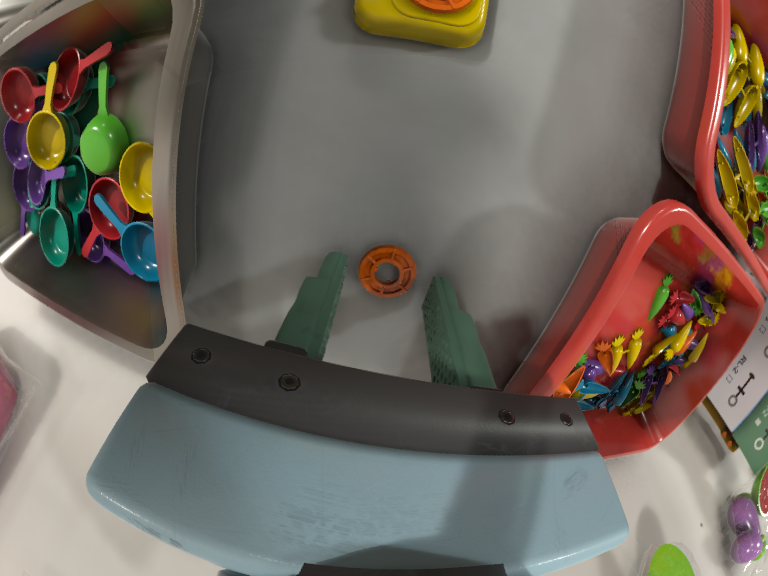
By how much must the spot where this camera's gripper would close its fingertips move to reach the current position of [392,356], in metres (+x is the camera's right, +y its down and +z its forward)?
(0.004, 0.049, 0.041)

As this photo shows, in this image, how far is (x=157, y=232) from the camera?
0.093 metres

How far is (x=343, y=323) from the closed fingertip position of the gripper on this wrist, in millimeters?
46

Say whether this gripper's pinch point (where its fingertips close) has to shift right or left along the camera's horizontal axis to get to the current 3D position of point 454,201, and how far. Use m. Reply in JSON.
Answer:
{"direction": "right", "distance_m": 0.034}

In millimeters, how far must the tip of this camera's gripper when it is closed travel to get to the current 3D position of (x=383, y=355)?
63

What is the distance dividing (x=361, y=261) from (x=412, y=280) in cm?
2.9

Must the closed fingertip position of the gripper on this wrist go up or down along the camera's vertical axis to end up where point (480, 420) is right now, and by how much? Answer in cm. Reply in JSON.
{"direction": "down", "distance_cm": 3.3}

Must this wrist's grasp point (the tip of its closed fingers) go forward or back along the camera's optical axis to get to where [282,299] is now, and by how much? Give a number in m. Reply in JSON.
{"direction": "forward", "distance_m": 0.020}

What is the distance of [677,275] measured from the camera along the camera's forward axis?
15.1 centimetres

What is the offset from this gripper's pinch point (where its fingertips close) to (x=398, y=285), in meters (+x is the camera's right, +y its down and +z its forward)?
(0.007, 0.002, 0.009)

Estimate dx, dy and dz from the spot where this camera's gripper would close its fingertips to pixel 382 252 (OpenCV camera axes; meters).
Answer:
(-0.002, -0.015, 0.000)

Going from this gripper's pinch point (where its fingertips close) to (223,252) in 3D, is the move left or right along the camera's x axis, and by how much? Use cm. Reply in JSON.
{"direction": "left", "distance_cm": 9.6}

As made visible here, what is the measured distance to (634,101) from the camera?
0.333 feet

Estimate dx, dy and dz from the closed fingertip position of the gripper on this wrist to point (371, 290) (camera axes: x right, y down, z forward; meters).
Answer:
(-0.008, 0.005, 0.011)

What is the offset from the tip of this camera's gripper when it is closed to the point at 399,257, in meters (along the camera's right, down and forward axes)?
(0.007, -0.013, 0.002)

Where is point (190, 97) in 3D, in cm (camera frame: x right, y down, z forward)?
(-8.5, -8.4, 9.2)

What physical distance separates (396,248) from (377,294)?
29 mm

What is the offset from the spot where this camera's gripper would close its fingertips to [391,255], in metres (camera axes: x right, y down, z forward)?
(0.003, -0.013, 0.000)

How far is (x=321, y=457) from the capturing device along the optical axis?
1.74 inches

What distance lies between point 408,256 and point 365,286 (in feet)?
0.096
